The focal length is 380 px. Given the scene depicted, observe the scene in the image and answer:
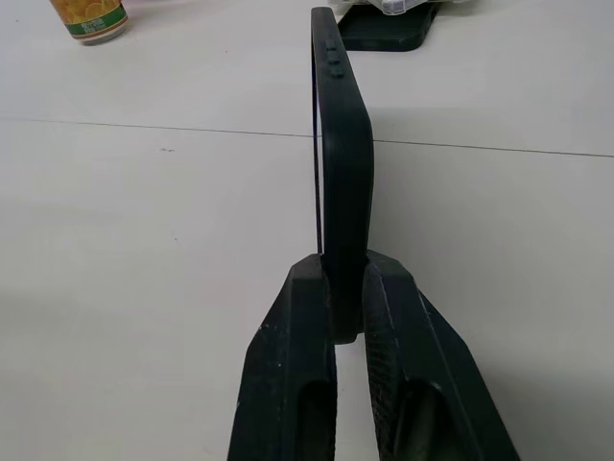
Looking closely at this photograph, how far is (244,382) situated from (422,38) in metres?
0.320

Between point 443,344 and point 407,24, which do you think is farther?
point 407,24

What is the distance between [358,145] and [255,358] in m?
0.046

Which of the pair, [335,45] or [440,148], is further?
[440,148]

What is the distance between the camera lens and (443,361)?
6.2cm

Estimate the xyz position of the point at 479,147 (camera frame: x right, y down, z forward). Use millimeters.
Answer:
(102, -48, 219)

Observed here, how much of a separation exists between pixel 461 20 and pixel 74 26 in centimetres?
37.8

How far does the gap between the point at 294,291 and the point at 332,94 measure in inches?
1.91

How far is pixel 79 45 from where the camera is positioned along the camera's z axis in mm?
422

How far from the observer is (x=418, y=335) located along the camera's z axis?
6.5cm

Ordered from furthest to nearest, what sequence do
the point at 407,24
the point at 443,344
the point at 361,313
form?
the point at 407,24
the point at 361,313
the point at 443,344

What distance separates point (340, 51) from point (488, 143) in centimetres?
13.9

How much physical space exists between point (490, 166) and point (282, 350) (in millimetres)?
187

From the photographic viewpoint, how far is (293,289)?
0.242 feet

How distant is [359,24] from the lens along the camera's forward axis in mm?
320

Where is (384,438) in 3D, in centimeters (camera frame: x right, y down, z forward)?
(1.5, 3.7, 6.8)

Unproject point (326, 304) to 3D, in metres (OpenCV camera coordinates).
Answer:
(0.004, 0.014, 0.070)

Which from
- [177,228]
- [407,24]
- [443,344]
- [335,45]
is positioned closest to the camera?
[443,344]

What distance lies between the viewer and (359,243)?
84 mm

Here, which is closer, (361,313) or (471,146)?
(361,313)

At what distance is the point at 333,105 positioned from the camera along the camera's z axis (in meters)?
0.086

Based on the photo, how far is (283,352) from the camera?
6.3cm

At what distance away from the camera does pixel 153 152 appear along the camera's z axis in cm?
26.0
